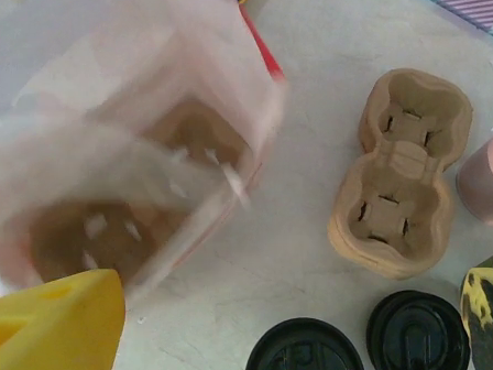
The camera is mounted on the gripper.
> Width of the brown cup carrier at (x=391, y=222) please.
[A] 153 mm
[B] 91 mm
[B]
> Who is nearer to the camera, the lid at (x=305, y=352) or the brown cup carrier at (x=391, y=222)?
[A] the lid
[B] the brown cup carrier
[A]
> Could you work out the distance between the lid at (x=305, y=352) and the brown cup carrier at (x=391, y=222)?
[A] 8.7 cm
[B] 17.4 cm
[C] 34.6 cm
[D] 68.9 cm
[B]
